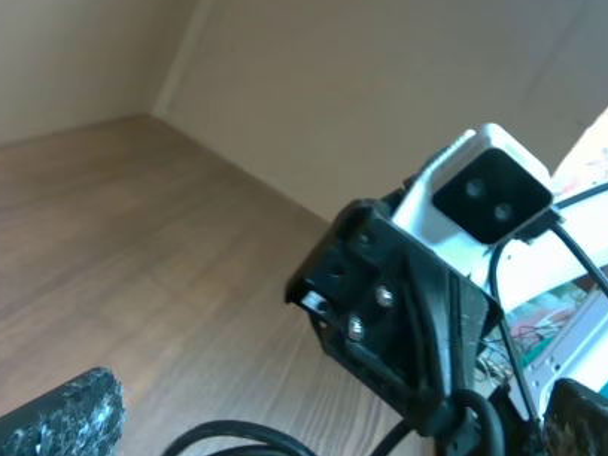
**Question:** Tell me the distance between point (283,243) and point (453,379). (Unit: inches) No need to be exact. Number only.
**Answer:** 28

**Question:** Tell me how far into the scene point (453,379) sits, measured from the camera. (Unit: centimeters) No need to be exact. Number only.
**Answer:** 17

